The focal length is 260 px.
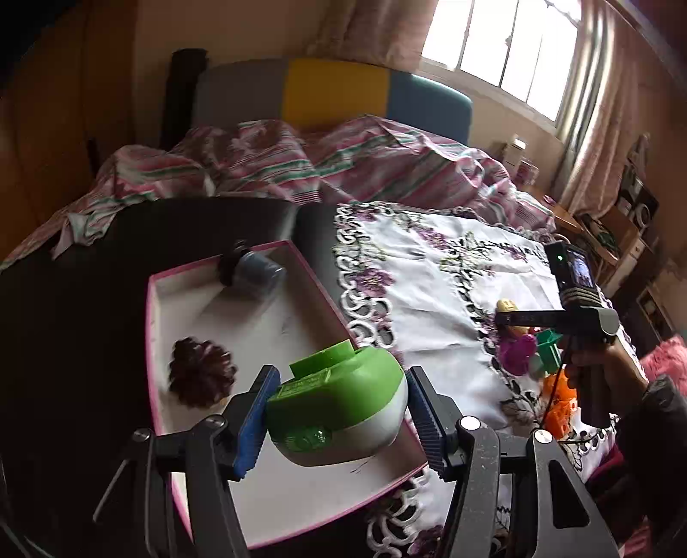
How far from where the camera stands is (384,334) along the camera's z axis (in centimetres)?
29.2

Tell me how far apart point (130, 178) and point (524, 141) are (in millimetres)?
1543

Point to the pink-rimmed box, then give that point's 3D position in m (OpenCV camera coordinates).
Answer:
[150,326], at (-0.196, 0.026, 0.221)

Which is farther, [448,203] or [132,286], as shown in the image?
[448,203]

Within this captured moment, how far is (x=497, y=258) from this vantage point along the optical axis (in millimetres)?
472

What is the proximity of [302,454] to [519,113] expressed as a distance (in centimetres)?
176.2

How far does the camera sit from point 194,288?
294 millimetres

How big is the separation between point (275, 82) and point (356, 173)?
531 millimetres

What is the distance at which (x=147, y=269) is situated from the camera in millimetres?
314

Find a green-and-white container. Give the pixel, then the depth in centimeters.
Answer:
(339, 408), 7.7 centimeters

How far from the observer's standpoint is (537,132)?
40.25 inches

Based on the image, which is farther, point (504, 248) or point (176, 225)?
point (504, 248)

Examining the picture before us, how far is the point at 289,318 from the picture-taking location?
284 millimetres

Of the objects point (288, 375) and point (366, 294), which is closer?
point (288, 375)

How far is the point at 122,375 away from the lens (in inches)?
8.03

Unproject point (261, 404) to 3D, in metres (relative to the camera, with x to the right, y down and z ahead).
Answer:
(-0.029, 0.038, 0.088)

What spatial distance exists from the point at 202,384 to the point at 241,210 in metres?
0.360

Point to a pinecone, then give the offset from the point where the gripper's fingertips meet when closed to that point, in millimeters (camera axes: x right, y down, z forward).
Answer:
[200,371], offset (-113, 22, 56)

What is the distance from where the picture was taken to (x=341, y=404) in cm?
7.7

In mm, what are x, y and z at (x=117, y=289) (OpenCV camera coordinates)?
(-321, -17, 279)
